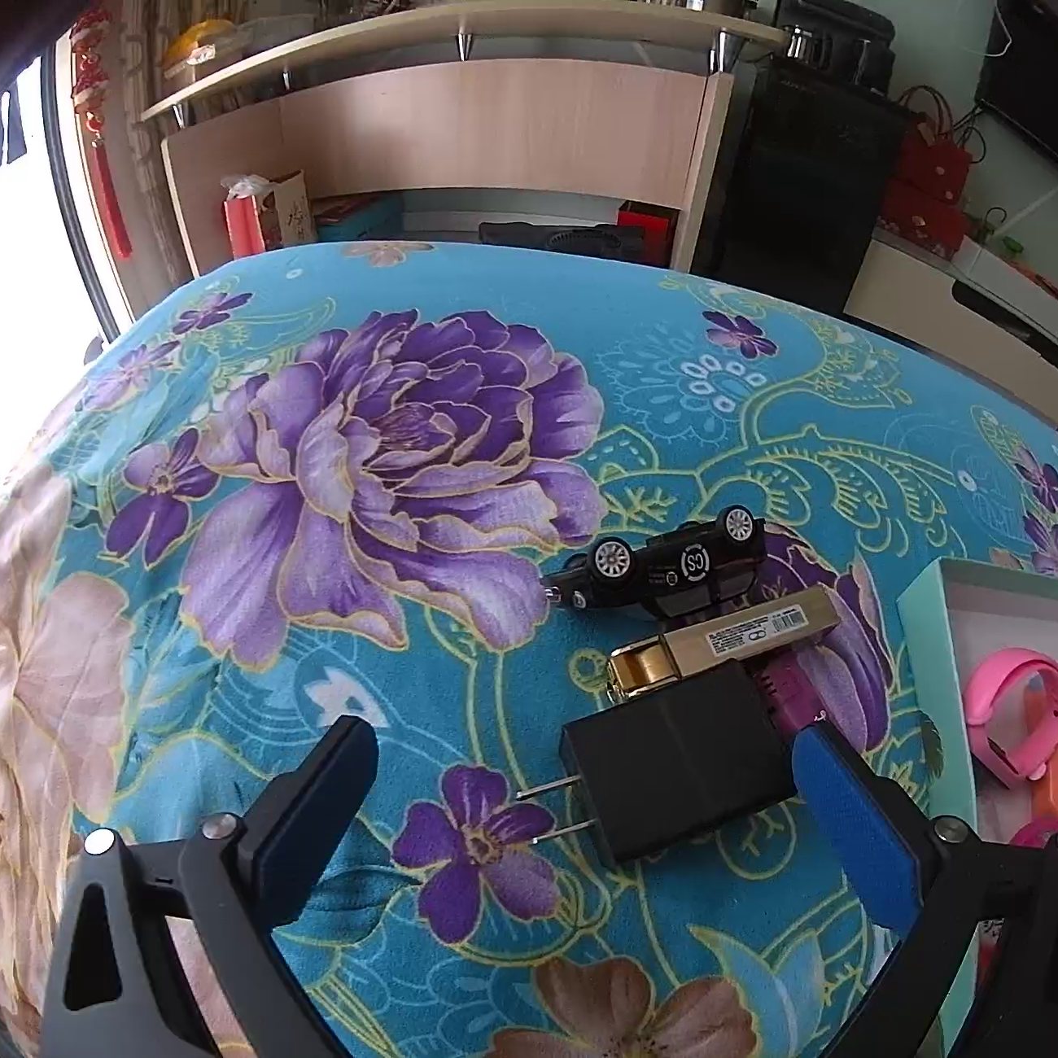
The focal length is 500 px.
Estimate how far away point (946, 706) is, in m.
0.130
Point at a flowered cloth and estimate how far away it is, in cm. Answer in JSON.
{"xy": [303, 504], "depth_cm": 17.2}
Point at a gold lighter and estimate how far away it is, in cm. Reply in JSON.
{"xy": [642, 666], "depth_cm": 13.8}
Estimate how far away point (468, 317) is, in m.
0.247
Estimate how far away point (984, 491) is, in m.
0.219
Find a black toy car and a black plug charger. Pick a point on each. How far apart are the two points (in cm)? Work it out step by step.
Black toy car: pixel (692, 567), depth ≈ 14.5 cm
Black plug charger: pixel (687, 758), depth ≈ 11.3 cm
Gap across the image ≈ 4.7 cm
Depth gap = 14.5 − 11.3 = 3.2 cm
Straight-line distance = √(gap across the image² + depth gap²) = √(4.7² + 3.2²) = 5.7 cm
